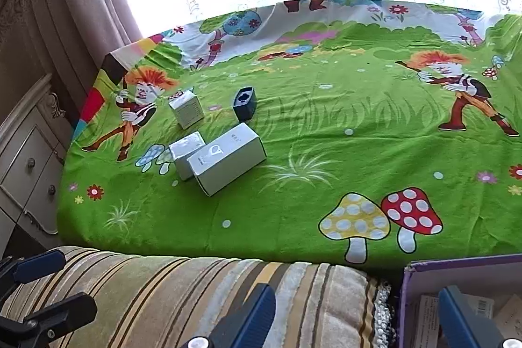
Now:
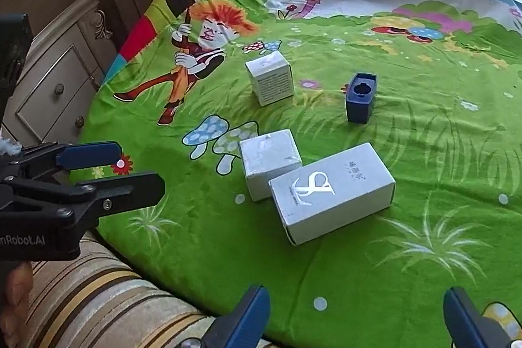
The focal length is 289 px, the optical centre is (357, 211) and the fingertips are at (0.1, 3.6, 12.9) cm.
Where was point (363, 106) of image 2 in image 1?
[244, 106]
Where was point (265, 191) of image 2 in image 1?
[188, 171]
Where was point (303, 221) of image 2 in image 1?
[205, 171]
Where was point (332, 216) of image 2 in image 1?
[225, 167]
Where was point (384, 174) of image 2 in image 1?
[253, 135]
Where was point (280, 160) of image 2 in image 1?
[192, 148]
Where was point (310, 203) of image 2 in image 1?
[209, 161]
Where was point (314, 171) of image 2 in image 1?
[212, 146]
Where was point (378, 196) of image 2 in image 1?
[251, 148]
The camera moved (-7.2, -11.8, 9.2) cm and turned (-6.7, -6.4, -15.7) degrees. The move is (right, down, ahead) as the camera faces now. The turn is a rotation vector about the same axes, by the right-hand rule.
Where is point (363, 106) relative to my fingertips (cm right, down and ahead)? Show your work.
In image 1: (244, 106)
Lens distortion: too large to triangulate
Depth by eye ≈ 25.6 cm
Right of the camera ≈ 0.5 cm
Down from the camera ≈ -9.7 cm
From the fingertips = (right, down, depth) − fingertips = (0.5, -9.7, 25.6) − (0.1, 3.6, 12.9) = (0.4, -13.3, 12.7) cm
Is that point where the fingertips would close? no
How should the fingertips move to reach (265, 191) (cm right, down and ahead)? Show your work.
In image 1: (188, 171)
Lens distortion: too large to triangulate
Depth by eye ≈ 22.2 cm
Right of the camera ≈ -7.4 cm
Down from the camera ≈ -1.6 cm
From the fingertips = (right, down, depth) − fingertips = (-7.4, -1.6, 22.2) − (0.1, 3.6, 12.9) = (-7.5, -5.2, 9.3) cm
Is that point where the fingertips would close? no
